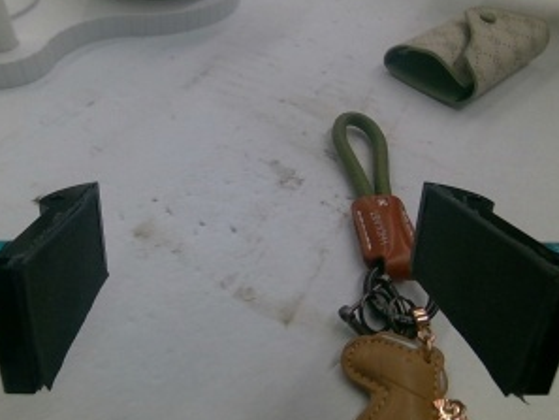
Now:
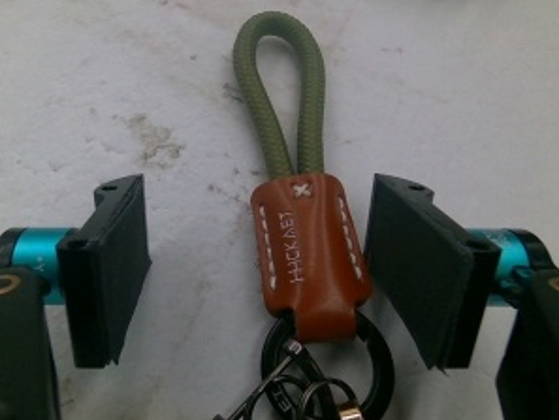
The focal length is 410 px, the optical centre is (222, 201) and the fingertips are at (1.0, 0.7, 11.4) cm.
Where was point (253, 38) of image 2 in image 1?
[344, 124]
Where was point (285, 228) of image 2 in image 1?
[374, 219]
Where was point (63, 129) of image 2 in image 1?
[229, 162]
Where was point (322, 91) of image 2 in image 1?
[387, 157]
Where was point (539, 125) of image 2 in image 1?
[519, 192]
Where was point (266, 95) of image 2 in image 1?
[354, 155]
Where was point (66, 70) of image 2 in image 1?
[227, 131]
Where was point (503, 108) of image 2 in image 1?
[496, 180]
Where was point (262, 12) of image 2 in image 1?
[347, 111]
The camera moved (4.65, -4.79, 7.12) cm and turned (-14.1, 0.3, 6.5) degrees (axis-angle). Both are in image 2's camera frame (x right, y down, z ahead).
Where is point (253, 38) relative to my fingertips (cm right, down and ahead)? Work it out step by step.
Same point in image 1: (344, 124)
Lens distortion: small
Without the rotation = (344, 124) rotated by (14.1, -0.3, -6.5) degrees = (336, -2)
Parallax in x = 336 - 253 = 83 px
Pixels from centre = 336 - 222 = 114 px
Depth = (focal length * move right - pixels from centre * move ahead) / parallax = (410 * 4.65 - 114 * 7.12) / 83 = (1906.5 - 811.68) / 83 = 1094.82 / 83 = 13.2 cm
Right of the camera = (x - centre x) * depth / focal length = (253 - 222) * 13.2 / 410 = 1.0 cm
Down from the camera = (y - centre y) * depth / focal length = (38 - 201) * 13.2 / 410 = -5.2 cm
From the fingertips = (right, down, depth) - fingertips = (1.0, -5.2, 13.2) - (1.0, 0.7, 11.4) = (0.0, -5.9, 1.8) cm
Is that point where the fingertips would close? no
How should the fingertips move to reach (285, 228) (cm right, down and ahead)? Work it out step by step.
Same point in image 1: (374, 219)
Lens distortion: small
Without the rotation = (374, 219) rotated by (14.1, -0.3, -6.5) degrees = (371, 99)
Parallax in y = 99 - 228 = -129 px
Pixels from centre = 99 - 201 = -102 px
Depth = (focal length * move down - pixels from centre * move ahead) / parallax = (410 * (-4.79) - (-102) * 7.12) / (-129) = (-1963.9 - (-726.24)) / (-129) = -1237.66 / (-129) = 9.6 cm
Right of the camera = (x - centre x) * depth / focal length = (285 - 222) * 9.6 / 410 = 1.5 cm
Down from the camera = (y - centre y) * depth / focal length = (228 - 201) * 9.6 / 410 = 0.6 cm
From the fingertips = (right, down, depth) - fingertips = (1.5, 0.6, 9.6) - (1.0, 0.7, 11.4) = (0.5, -0.1, -1.8) cm
Is that point where the fingertips would close? yes
